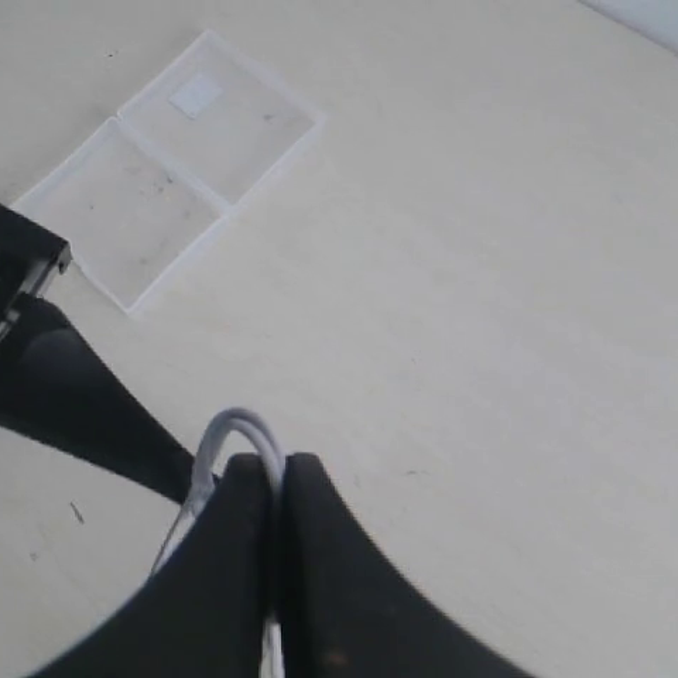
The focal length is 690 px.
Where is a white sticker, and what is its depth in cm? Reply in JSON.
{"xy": [197, 95], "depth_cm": 51.8}
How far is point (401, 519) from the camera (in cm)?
41.0
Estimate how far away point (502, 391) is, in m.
0.431
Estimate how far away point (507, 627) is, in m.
0.387
